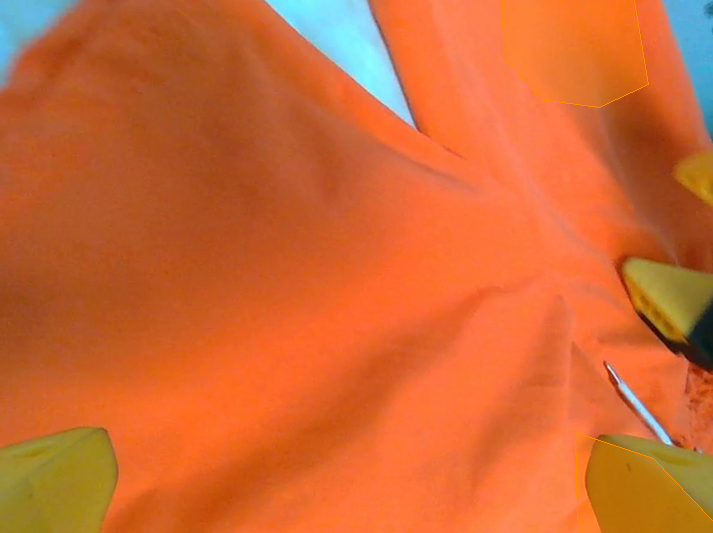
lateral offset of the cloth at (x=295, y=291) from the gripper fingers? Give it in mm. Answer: 22 mm left or so.
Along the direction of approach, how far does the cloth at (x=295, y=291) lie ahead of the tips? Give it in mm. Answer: About 101 mm, forward only.
